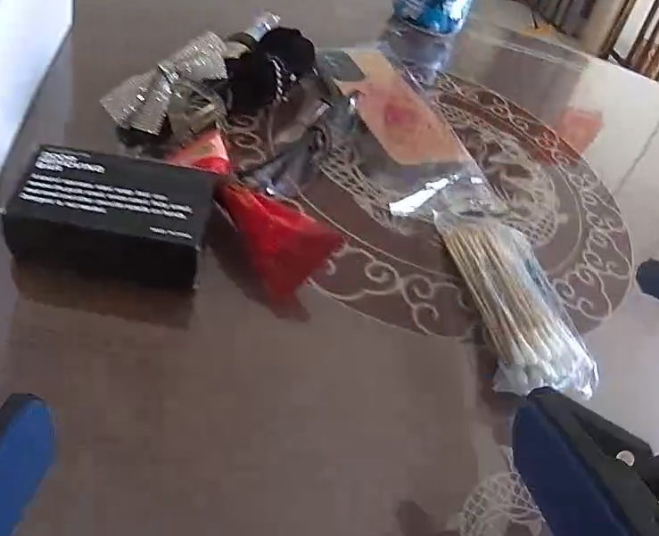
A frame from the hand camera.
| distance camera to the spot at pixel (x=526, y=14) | 2.442 m |
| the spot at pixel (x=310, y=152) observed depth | 0.363 m |
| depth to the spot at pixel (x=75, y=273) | 0.253 m |
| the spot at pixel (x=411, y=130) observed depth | 0.398 m |
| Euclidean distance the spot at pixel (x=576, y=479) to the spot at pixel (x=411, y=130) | 0.341 m |
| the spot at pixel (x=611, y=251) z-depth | 0.389 m |
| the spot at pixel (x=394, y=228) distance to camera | 0.336 m |
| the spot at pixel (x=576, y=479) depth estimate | 0.087 m |
